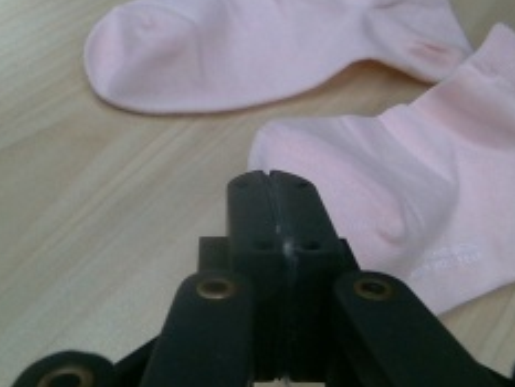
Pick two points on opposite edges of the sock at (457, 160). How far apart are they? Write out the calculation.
True size ≈ 7.8 cm
Edges: (428, 91), (510, 282)
Apparent size = √((510 - 428)² + (282 - 91)²) = 208 px
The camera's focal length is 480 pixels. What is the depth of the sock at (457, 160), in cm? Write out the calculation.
Depth = focal length · true size / apparent size = 480 · 7.8 / 208 = 18.0 cm
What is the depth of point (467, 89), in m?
0.181
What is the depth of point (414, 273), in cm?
16.6
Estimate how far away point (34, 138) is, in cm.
18.9
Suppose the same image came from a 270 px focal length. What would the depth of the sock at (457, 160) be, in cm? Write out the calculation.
Depth = focal length · true size / apparent size = 270 · 7.8 / 208 = 10.1 cm
